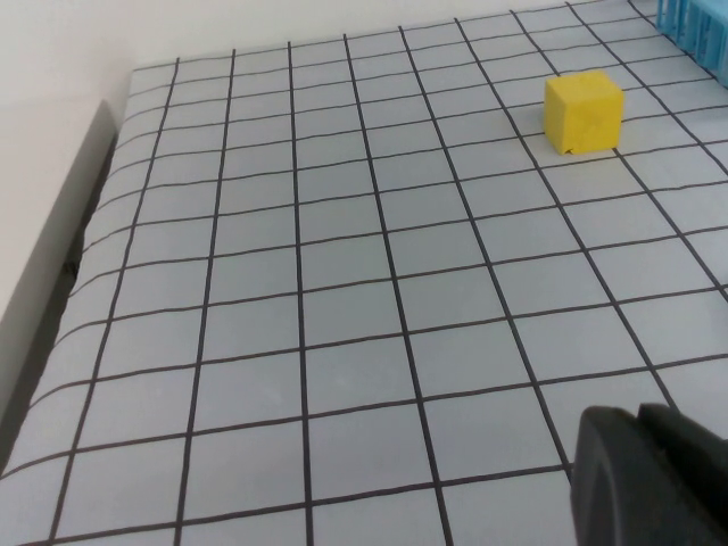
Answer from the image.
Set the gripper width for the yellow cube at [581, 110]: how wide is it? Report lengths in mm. About 49 mm.
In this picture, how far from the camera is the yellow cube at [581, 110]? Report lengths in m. About 0.42 m.
